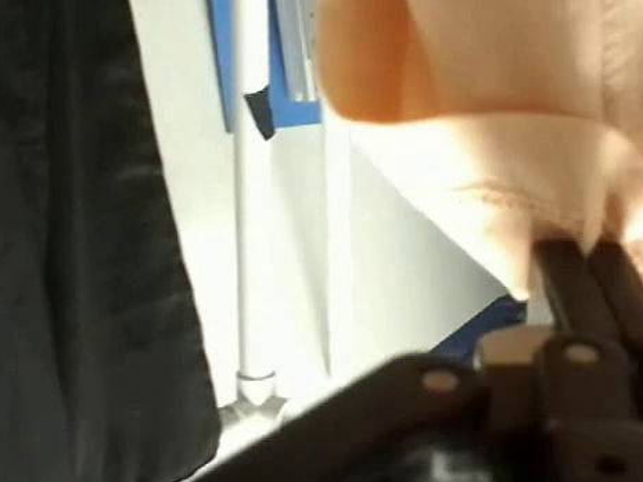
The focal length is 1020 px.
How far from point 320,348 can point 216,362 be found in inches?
12.73

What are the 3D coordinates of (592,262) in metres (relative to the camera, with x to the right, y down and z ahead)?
(0.042, 0.003, 0.156)

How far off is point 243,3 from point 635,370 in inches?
32.84

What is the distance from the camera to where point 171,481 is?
0.890 m

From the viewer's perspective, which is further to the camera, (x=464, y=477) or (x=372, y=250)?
(x=372, y=250)

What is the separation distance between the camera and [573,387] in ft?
0.390

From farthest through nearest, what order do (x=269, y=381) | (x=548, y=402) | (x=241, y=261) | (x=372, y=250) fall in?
1. (x=372, y=250)
2. (x=269, y=381)
3. (x=241, y=261)
4. (x=548, y=402)

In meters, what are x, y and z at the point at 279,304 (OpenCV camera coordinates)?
(-0.054, 0.083, 1.368)

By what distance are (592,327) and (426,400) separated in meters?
0.032

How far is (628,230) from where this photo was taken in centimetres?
14.8

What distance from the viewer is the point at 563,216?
0.496ft

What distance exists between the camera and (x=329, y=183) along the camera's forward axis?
1298 mm

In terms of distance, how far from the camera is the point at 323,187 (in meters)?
1.438

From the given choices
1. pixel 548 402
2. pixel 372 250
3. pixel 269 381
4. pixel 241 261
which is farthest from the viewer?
pixel 372 250

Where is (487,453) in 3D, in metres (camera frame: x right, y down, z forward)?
(0.020, 0.025, 0.122)

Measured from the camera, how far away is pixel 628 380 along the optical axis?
0.399ft

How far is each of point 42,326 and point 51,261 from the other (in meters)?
0.059

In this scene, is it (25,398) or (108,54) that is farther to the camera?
(108,54)

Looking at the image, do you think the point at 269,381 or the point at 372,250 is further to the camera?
the point at 372,250

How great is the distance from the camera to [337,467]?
10.5 centimetres

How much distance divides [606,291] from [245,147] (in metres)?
0.832

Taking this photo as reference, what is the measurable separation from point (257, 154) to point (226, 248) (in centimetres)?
32.4

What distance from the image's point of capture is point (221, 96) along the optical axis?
1280 mm
